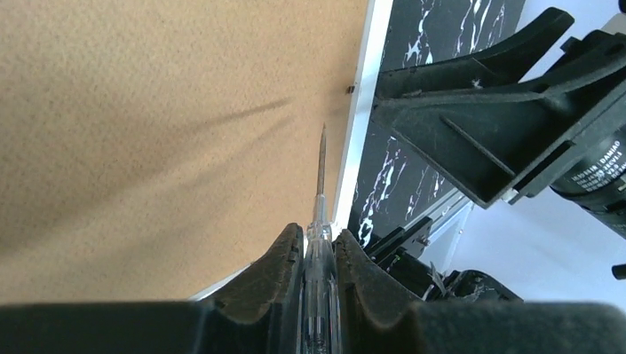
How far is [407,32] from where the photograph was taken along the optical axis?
291 millimetres

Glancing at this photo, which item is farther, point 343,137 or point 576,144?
point 343,137

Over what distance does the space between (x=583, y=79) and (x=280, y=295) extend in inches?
6.75

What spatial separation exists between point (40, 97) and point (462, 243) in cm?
73.6

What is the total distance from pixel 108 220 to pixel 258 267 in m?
0.09

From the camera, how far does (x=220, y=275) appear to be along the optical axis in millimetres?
215

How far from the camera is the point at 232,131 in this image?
180 mm

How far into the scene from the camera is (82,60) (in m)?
0.12

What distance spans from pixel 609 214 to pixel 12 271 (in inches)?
11.91

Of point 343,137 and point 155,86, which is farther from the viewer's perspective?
point 343,137

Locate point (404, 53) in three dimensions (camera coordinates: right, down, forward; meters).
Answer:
(0.072, -0.097, 0.301)

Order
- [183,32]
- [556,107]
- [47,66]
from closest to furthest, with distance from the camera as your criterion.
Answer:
[47,66] → [183,32] → [556,107]

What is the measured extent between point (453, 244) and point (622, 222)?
491mm

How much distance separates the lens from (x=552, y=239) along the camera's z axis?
615mm

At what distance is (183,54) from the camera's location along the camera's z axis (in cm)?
14.7

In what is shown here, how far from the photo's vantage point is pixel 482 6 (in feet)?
1.22

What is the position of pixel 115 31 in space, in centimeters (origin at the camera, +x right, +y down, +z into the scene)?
(-6.4, -4.7, 12.7)

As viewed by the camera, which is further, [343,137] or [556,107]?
[343,137]

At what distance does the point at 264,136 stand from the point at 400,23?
5.96 inches

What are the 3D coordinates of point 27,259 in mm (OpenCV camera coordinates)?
(-100, 29, 135)

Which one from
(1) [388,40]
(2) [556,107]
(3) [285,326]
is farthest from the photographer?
(1) [388,40]

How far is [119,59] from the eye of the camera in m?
0.13

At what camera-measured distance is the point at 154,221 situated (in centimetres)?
16.7
